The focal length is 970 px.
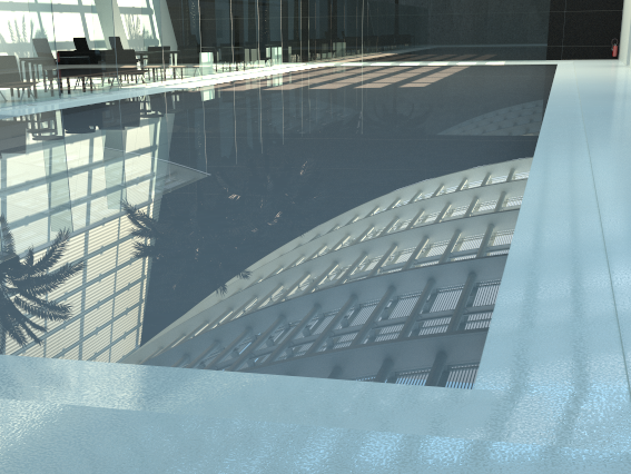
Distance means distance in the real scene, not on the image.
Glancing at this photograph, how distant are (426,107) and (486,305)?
42.4 feet

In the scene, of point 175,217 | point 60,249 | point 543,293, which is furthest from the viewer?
point 175,217

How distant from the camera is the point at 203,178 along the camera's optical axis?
925 centimetres

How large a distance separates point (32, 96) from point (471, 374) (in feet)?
55.7

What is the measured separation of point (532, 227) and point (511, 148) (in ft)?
15.5

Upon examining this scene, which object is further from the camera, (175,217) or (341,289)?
(175,217)

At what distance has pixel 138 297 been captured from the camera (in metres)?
5.01

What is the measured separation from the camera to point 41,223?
23.3 ft

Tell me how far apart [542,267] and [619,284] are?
0.59m

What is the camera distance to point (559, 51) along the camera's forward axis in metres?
39.5

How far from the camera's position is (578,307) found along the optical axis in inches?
184

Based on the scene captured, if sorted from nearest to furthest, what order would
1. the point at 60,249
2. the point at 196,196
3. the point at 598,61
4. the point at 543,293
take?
the point at 543,293 → the point at 60,249 → the point at 196,196 → the point at 598,61

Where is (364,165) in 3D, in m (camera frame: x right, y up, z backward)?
(0.49, 0.71, -10.03)

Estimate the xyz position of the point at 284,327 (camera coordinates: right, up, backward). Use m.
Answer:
(-0.14, -0.42, -4.46)

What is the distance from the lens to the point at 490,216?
7.16m

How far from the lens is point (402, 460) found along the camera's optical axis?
2.91m

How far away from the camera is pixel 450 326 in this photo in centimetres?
445

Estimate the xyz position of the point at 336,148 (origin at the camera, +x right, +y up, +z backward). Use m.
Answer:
(0.24, 1.00, -11.51)

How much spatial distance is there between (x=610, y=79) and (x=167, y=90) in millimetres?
10708

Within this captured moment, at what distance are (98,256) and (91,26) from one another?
55.1 ft

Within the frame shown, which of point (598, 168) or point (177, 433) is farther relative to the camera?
point (598, 168)

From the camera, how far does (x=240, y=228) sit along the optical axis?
22.4ft

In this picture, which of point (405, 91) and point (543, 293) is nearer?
point (543, 293)
